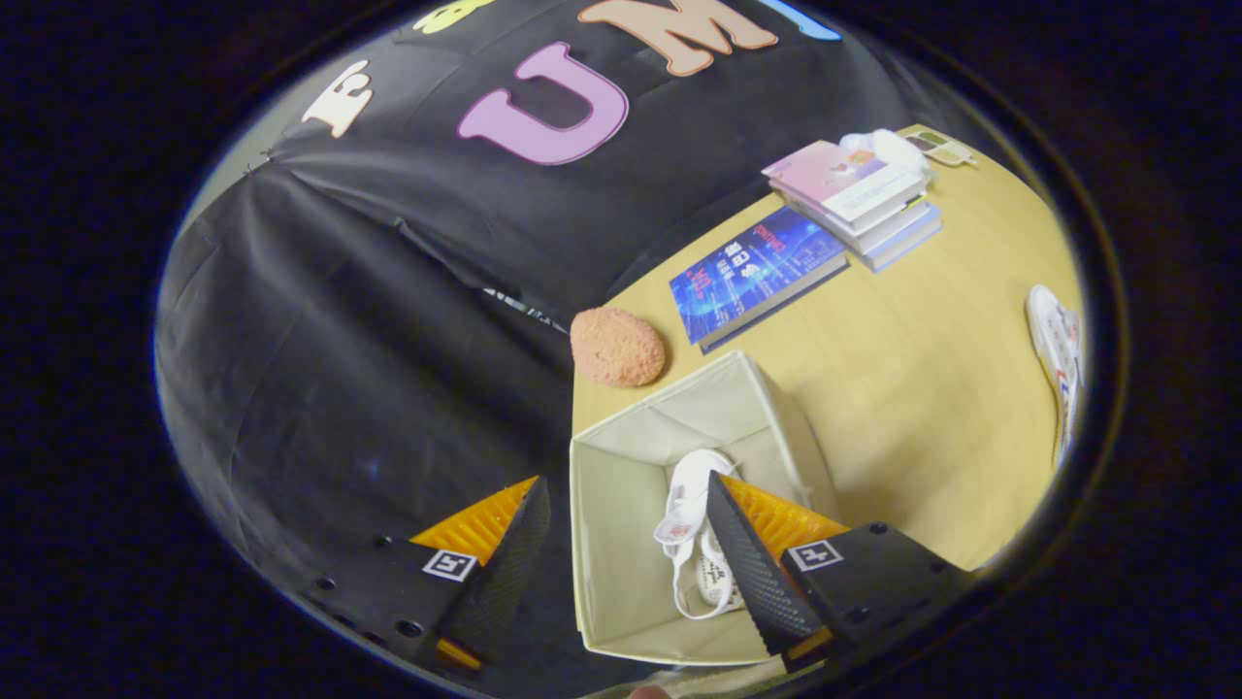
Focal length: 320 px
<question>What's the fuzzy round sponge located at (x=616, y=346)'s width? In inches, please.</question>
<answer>Maybe 6.5 in.</answer>
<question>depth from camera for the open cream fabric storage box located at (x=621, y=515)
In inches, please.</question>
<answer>Roughly 11.1 in from the viewpoint.</answer>
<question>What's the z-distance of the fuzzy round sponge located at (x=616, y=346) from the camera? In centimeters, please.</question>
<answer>It's about 48.4 cm away.</answer>
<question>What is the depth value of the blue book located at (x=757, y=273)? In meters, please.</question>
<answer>The depth is 0.412 m.</answer>
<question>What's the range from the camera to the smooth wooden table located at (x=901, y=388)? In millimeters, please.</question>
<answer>Looks like 242 mm.</answer>
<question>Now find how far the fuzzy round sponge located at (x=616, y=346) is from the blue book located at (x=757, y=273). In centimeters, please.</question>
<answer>That's roughly 24.4 cm.</answer>
